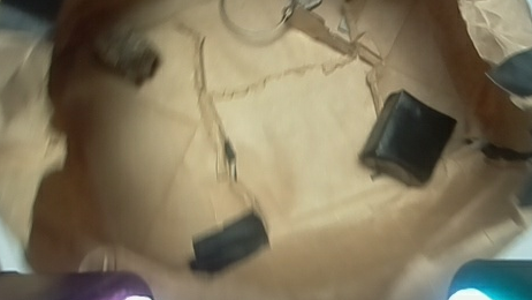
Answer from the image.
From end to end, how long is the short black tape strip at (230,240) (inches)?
I'd put the short black tape strip at (230,240) at 2.2 in.
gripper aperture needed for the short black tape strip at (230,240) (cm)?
2.4 cm wide.
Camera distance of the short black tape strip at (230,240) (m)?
Approximately 0.250 m.
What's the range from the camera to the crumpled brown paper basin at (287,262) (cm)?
I'd say 23.7 cm.
